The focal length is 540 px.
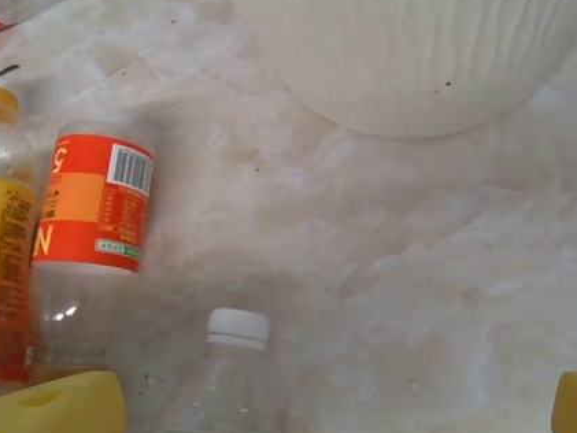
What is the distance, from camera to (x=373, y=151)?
13.53 inches

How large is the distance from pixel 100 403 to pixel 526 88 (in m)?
0.294

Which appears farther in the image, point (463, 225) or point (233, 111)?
point (233, 111)

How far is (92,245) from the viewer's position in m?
0.308

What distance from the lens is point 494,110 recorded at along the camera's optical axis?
31.2 cm

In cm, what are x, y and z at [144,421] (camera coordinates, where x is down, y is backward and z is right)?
(11.8, -32.2, -8.2)

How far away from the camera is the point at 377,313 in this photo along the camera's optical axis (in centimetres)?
30.9

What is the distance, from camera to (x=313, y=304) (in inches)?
12.60

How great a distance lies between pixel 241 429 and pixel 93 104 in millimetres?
261

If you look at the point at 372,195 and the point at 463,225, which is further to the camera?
the point at 372,195

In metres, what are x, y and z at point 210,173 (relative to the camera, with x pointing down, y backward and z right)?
(-0.029, -0.369, -0.052)

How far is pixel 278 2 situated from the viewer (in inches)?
9.27

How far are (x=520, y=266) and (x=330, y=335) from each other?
115mm

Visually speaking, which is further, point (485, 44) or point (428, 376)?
point (428, 376)

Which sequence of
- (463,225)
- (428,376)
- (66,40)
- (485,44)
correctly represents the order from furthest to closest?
(66,40) > (463,225) > (428,376) > (485,44)

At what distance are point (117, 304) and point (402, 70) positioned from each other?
0.214 metres

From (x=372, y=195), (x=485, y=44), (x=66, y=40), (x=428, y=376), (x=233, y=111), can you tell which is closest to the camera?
(x=485, y=44)

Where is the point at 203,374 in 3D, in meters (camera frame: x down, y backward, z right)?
(0.090, -0.316, -0.048)

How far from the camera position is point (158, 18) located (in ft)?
1.408

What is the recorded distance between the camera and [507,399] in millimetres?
276

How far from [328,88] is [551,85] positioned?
0.486ft

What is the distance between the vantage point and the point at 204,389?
30.9 centimetres

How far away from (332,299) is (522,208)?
12.4cm
